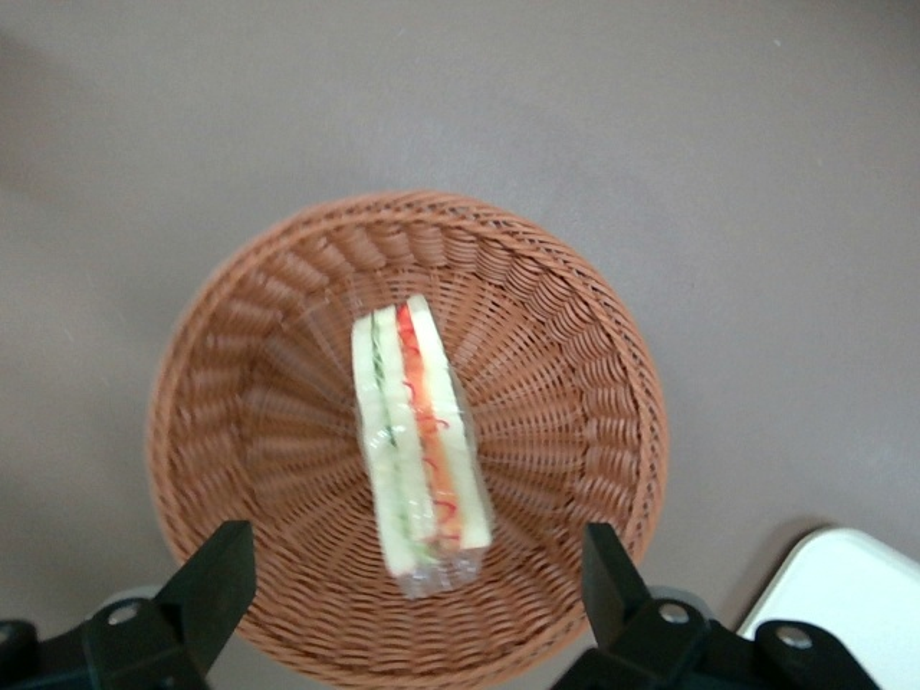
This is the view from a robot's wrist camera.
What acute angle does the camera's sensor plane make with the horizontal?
5 deg
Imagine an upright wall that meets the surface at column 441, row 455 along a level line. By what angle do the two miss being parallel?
52 deg
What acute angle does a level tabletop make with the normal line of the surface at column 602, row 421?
25 deg
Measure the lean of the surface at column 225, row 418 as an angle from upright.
36 deg
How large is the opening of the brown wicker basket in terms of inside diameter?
27.0 cm
